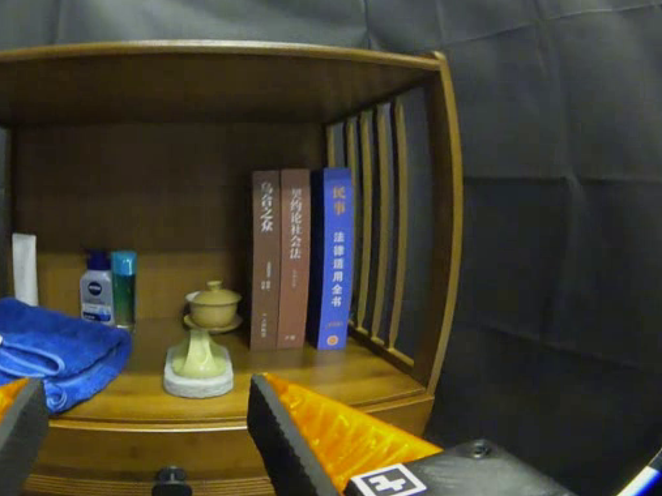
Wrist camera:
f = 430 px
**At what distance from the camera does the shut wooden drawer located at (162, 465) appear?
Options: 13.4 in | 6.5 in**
13.4 in

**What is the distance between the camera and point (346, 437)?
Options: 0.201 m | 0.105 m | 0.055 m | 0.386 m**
0.105 m

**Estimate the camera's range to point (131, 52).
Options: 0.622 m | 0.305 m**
0.305 m

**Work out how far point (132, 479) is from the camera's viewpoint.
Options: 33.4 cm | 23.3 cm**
33.4 cm

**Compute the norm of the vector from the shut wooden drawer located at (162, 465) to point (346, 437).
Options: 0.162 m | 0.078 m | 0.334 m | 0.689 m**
0.334 m

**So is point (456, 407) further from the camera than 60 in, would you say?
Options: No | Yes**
No

